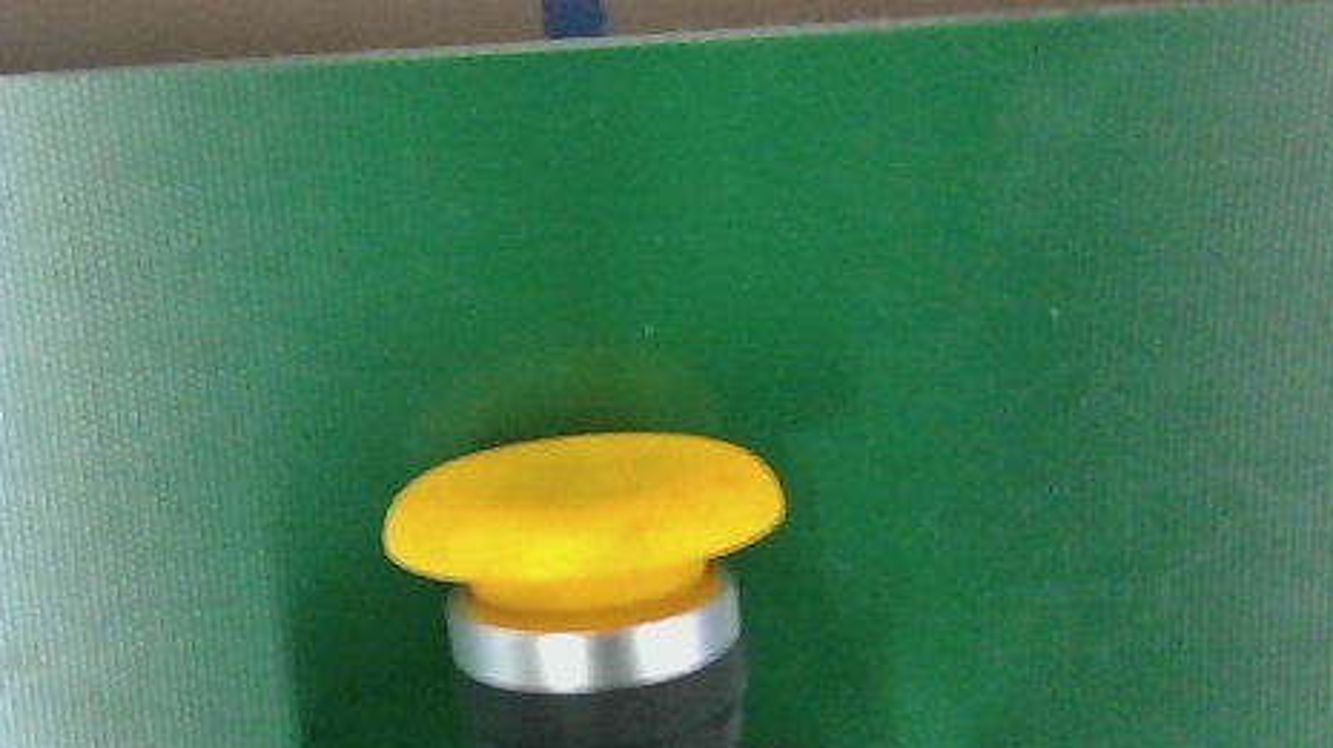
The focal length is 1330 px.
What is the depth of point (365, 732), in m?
0.154
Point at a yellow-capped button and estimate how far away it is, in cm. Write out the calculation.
Pixel: (571, 528)
Endpoints: (385, 549), (782, 512)
Size in the image = √((782 - 385)² + (549 - 512)²) = 399 px
True size ≈ 4.3 cm
Distance from the camera = focal length · true size / size in the image = 1330 · 4.3 / 399 = 14.3 cm
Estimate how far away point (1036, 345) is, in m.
0.149
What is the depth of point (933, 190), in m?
0.146
